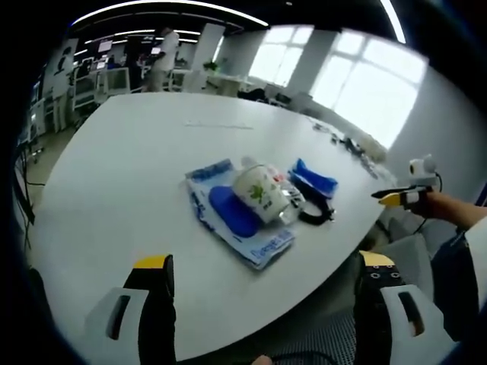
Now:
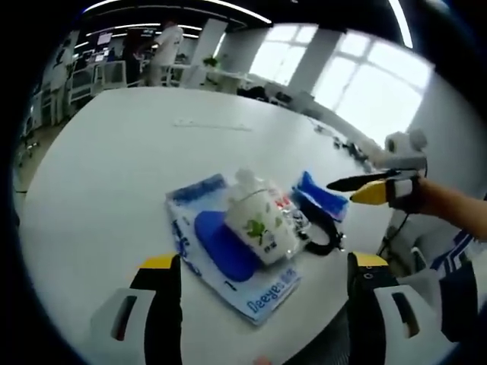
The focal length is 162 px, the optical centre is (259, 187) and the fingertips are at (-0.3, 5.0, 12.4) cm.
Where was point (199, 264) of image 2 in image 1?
[213, 222]
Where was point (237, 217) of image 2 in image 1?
[242, 184]
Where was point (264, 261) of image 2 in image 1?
[263, 219]
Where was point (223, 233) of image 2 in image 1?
[232, 201]
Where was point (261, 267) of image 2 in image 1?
[262, 227]
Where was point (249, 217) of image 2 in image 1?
[251, 183]
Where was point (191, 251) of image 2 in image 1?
[206, 214]
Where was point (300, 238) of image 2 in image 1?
[293, 206]
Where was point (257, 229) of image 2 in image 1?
[257, 192]
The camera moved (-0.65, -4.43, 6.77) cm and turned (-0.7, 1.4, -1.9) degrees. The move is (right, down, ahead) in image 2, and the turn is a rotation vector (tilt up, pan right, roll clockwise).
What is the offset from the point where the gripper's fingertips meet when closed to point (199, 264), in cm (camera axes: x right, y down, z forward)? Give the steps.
Same point in image 1: (213, 222)
Lens distortion: too large to triangulate
Depth ≈ 17.2 cm
Right of the camera ≈ -7.3 cm
Down from the camera ≈ 9.3 cm
Offset = (right, down, depth) − fingertips = (-7.3, 9.3, 17.2) − (-0.3, 5.0, 12.4) = (-7.0, 4.3, 4.8) cm
If I closed now, would that point be between the fingertips? no
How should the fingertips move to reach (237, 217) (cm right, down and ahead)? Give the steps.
Same point in image 1: (242, 184)
Lens distortion: small
Without the rotation = (242, 184) rotated by (0.7, -1.4, 1.9) degrees = (238, 181)
Shift in y = 181 − 217 = -36 px
Pixels from centre = 181 − 187 = -6 px
Depth = (focal length × move down − pixels from centre × move ahead) / shift = (162 × (-4.43) − (-6) × 6.77) / (-36) = (-717.66 − (-40.62)) / (-36) = -677.04 / (-36) = 18.8 cm
Right of the camera = (x − centre x) × depth / focal length = (237 − 259) × 18.8 / 162 = -2.6 cm
Down from the camera = (y − centre y) × depth / focal length = (217 − 187) × 18.8 / 162 = 3.5 cm
Offset = (right, down, depth) − fingertips = (-2.6, 3.5, 18.8) − (-0.3, 5.0, 12.4) = (-2.3, -1.5, 6.4) cm
If I closed now, would that point be between the fingertips? no
